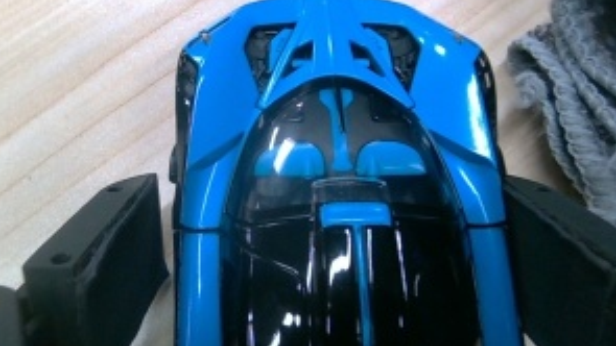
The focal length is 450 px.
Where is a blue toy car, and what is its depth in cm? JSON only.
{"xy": [347, 324], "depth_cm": 6.5}
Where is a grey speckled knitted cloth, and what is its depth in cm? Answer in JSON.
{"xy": [614, 67], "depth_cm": 10.4}
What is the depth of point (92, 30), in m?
0.124
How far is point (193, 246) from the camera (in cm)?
7.6
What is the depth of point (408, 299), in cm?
6.8
